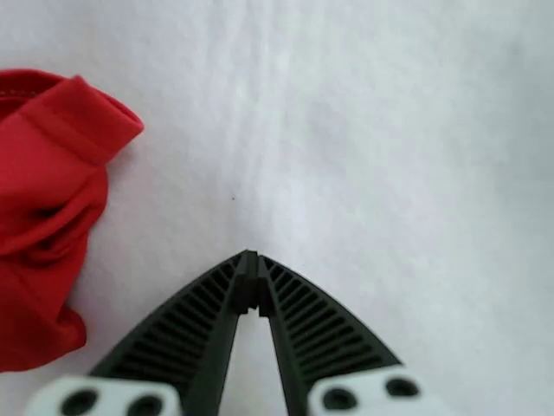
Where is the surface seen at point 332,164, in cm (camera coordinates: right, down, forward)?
(2.0, -1.5, 13.8)

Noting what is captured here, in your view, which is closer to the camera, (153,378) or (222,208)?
(153,378)

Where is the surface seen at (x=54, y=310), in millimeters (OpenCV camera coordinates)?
(-75, 34, 131)

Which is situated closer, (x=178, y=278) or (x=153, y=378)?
(x=153, y=378)

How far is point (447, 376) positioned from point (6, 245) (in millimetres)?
147

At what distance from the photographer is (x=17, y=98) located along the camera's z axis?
0.410ft

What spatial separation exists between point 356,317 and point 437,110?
0.08 meters

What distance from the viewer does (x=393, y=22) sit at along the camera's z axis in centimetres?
13.1

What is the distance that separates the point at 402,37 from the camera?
0.13m

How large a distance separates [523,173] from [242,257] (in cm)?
9.5

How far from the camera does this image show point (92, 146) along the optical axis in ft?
0.38

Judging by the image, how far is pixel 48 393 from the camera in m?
0.07

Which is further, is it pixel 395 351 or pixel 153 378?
pixel 395 351

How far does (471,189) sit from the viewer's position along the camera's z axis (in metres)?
0.13

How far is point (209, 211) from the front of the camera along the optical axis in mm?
148

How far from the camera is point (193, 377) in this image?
81 mm

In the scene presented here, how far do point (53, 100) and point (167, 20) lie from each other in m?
0.06

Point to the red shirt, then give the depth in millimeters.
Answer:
(44, 198), 116 millimeters
